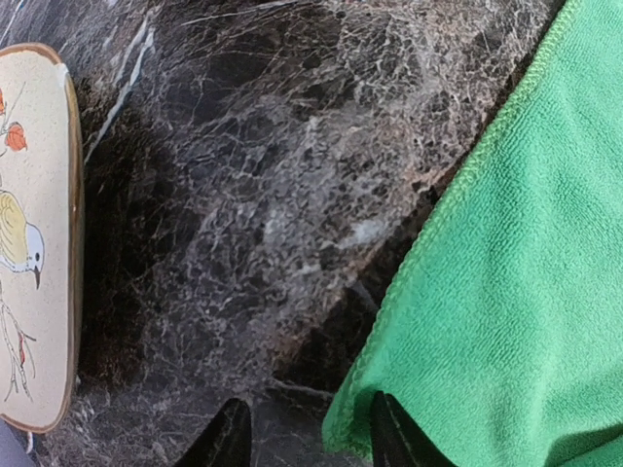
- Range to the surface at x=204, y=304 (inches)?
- 4.3 inches
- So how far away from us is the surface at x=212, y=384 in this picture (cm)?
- 11.0 centimetres
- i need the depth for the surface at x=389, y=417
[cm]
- 7.4 centimetres
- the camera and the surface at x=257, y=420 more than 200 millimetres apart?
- Nope
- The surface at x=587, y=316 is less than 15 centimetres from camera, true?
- Yep
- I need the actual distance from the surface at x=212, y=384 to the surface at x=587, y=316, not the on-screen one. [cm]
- 13.3 centimetres
